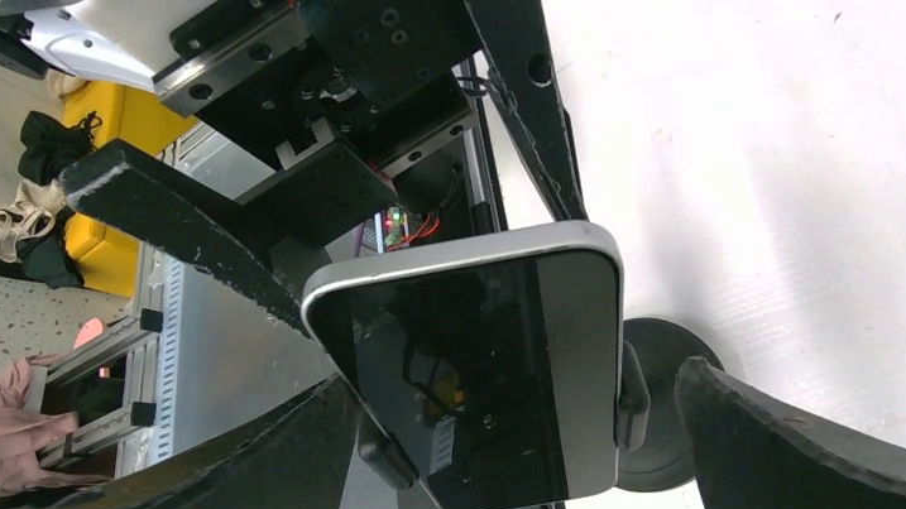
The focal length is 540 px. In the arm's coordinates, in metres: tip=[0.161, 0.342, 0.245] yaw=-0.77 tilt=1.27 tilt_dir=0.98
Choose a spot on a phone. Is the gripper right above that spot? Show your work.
Phone: pixel (466, 327)
Spot straight below the gripper: (504, 368)
Error right in the picture: about 0.006 m (as if seen from straight overhead; perspective puts the point's pixel left of the landing spot)
Error up in the picture: about 0.003 m
Picture right, in the arm's axes = (cos(yaw), sin(yaw)) = (cos(-0.77), sin(-0.77)) = (0.718, -0.696)
Picture up, in the arm's axes = (-sin(yaw), cos(yaw)) = (0.696, 0.718)
Move = error right * picture right + error up * picture up = 0.006 * (0.718, -0.696) + 0.003 * (0.696, 0.718) = (0.006, -0.002) m
New position = tip + move = (0.161, 0.342) + (0.006, -0.002) = (0.167, 0.340) m
Length of the move = sqrt(0.006^2 + (-0.002)^2) = 0.006 m
Lined up (within 0.02 m)? 0.006 < 0.02, so yes
